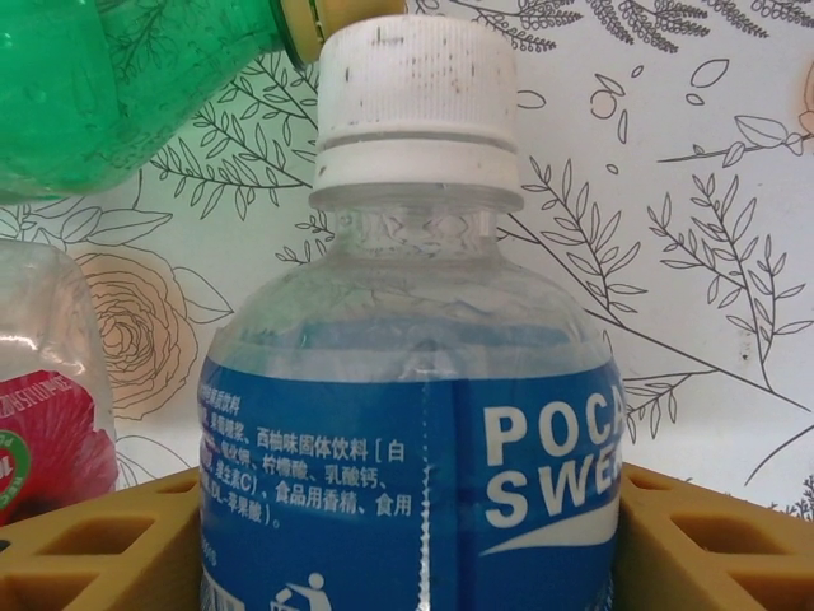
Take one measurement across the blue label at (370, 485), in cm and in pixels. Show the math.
Actual span ≈ 5.7 cm
Opposite edges: (202, 485), (618, 485)
Span in pixels = 618 − 202 = 416 px
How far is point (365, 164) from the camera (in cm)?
7.1
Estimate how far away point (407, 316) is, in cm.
6.3
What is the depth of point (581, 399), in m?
0.06
